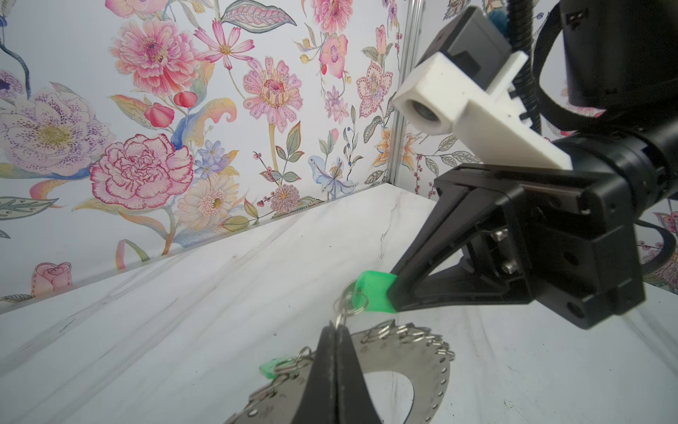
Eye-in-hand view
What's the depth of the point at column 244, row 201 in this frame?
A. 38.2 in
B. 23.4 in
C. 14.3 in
B
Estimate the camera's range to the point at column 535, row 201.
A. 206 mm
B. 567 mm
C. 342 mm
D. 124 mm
D
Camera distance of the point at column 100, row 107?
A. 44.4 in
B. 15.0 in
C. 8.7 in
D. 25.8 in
B
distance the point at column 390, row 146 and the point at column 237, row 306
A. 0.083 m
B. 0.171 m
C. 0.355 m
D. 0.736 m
D
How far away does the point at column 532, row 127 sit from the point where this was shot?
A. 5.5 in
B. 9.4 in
A
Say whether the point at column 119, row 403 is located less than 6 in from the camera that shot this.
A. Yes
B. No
B
